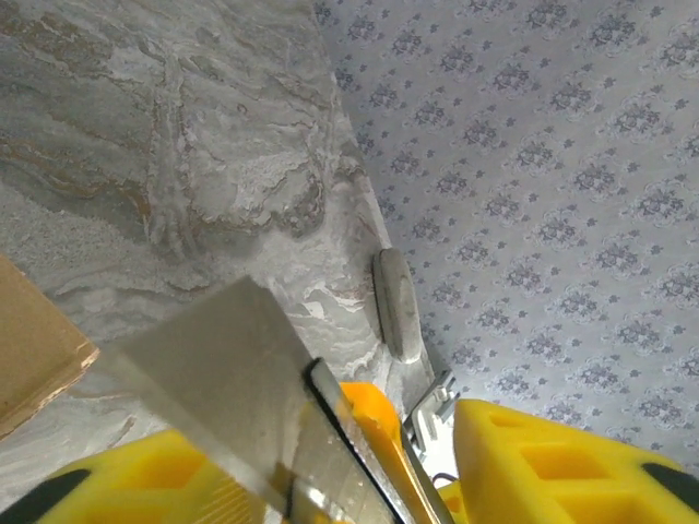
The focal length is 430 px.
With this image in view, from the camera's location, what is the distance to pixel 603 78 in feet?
1.82

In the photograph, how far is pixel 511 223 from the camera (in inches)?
25.82

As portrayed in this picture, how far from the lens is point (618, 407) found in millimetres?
638

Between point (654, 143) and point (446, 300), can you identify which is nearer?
point (654, 143)

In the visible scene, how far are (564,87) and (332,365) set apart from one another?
482mm

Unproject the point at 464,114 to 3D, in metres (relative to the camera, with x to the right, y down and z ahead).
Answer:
(0.168, -0.227, 0.652)

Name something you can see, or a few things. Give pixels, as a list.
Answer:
- grey blade (235,371)

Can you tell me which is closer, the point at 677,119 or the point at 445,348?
the point at 677,119

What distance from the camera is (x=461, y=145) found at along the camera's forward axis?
66.6cm

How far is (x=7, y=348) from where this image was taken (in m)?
0.12

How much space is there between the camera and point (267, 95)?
506 mm

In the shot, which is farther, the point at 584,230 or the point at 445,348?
the point at 445,348

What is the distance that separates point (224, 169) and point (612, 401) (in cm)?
63.8

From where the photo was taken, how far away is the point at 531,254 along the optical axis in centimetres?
65.1

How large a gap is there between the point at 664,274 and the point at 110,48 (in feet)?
2.25

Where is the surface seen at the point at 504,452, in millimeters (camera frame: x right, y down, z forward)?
(23, 29, 66)

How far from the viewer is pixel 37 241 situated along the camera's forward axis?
0.28 meters

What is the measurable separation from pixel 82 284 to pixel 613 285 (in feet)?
2.09
